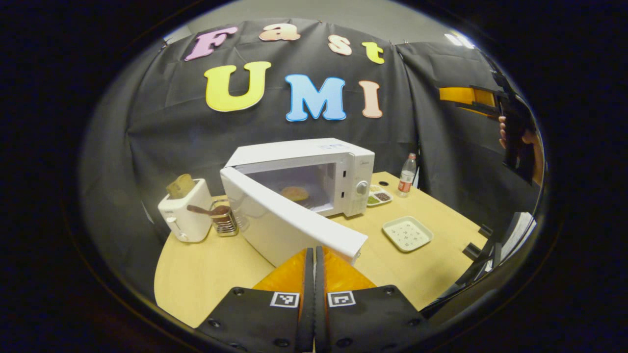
From the bottle at [405, 175] to the white microwave at [314, 157] it is 46 cm.
Checking the wooden table at [206, 274] against the white toaster at [184, 215], the farther from the camera turns out to be the white toaster.
In camera coordinates, the pale square plate at [407, 233] has a depth of 45 cm.
From where the picture was taken, the round bun at [294, 193] is about 57 cm away.
From the lens, the bottle at [405, 175] is about 61 cm away.
The camera depth at the white microwave at [314, 157] is 42 cm.
The metal rack at [223, 220] has a depth from the camera of 43 cm.
